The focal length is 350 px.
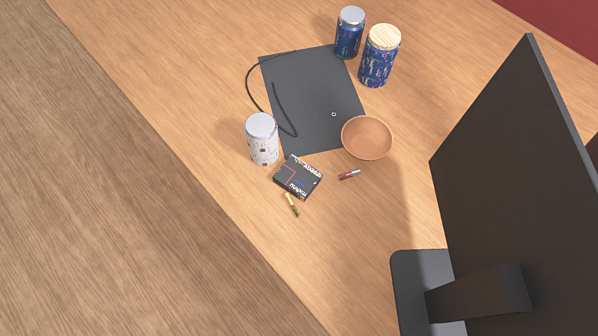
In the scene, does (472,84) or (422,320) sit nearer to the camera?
(422,320)

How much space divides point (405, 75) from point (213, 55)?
0.51 metres

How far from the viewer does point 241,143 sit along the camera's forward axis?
0.82 meters

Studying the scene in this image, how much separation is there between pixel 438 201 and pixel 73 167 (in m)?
1.72

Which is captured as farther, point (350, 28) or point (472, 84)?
point (472, 84)

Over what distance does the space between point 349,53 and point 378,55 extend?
134mm

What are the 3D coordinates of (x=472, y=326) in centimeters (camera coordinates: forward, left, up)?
(54.2, -26.8, -24.4)

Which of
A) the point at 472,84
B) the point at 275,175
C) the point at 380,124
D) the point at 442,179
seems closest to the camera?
the point at 442,179

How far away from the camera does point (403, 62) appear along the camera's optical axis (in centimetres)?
94.0

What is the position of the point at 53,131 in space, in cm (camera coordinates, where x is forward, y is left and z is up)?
(179.8, 125.5, 18.9)

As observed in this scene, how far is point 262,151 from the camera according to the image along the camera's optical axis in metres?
0.73

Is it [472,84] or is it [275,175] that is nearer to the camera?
[275,175]

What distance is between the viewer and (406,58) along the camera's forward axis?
0.95m

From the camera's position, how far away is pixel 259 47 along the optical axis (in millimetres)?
953

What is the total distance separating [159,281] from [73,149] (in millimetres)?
827

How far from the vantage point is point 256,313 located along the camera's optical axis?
1434 mm

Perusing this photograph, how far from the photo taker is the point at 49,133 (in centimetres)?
179.1

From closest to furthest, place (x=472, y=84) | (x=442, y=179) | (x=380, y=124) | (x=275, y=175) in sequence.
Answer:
(x=442, y=179) → (x=275, y=175) → (x=380, y=124) → (x=472, y=84)

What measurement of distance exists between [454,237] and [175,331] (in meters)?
1.22

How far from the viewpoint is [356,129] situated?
2.711 ft

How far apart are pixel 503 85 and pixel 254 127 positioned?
426 millimetres

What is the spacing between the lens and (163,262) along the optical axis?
1517 millimetres

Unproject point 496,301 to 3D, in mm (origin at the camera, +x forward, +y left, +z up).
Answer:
(434, -243, -165)
